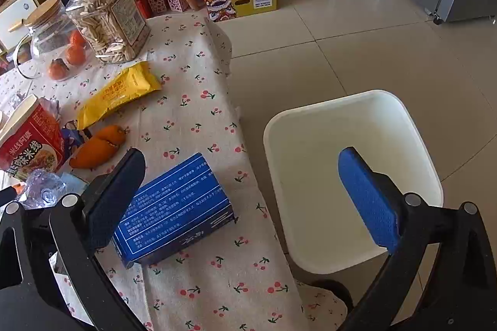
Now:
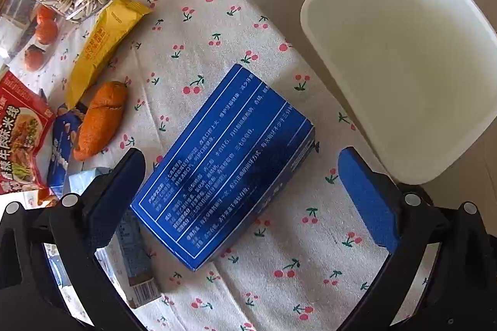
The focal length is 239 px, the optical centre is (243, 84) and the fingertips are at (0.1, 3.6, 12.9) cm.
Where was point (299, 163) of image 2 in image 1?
[218, 225]
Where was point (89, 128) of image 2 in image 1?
[89, 149]
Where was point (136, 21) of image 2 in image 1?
[147, 92]
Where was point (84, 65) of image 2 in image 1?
[100, 103]
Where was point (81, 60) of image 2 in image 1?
[98, 97]
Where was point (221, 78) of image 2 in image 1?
[189, 156]
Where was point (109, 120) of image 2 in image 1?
[106, 150]
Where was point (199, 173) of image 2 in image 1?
[155, 206]
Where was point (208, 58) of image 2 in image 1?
[187, 139]
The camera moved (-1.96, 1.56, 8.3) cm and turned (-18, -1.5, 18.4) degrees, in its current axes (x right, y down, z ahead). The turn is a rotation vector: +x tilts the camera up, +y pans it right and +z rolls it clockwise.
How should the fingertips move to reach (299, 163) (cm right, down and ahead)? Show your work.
Same point in image 1: (218, 225)
Lens distortion: significant, but it mostly cancels in the depth
Without the rotation = (218, 225) rotated by (18, 1.5, -18.4) degrees = (256, 138)
Shift in x = 256 - 299 = -43 px
Pixels from centre = 256 - 243 = 13 px
Depth = (focal length · move right - pixels from centre · move ahead) / shift = (239 · (-1.96) - 13 · 8.3) / (-43) = (-468.44 - 107.9) / (-43) = -576.34 / (-43) = 13.4 cm
Right of the camera ≈ 3.4 cm
Down from the camera ≈ 4.7 cm
Offset = (right, down, depth) - fingertips = (3.4, 4.7, 13.4) - (0.1, 3.6, 12.9) = (3.3, 1.1, 0.5) cm
Would the fingertips close on that exact spot? maybe
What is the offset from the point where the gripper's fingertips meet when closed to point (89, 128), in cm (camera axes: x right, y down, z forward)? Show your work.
Same point in image 1: (89, 149)
Lens distortion: too large to triangulate
Depth by eye ≈ 17.6 cm
Right of the camera ≈ -13.5 cm
Down from the camera ≈ 3.8 cm
Offset = (right, down, depth) - fingertips = (-13.5, 3.8, 17.6) - (0.1, 3.6, 12.9) = (-13.6, 0.2, 4.7) cm
Would the fingertips close on that exact spot? no
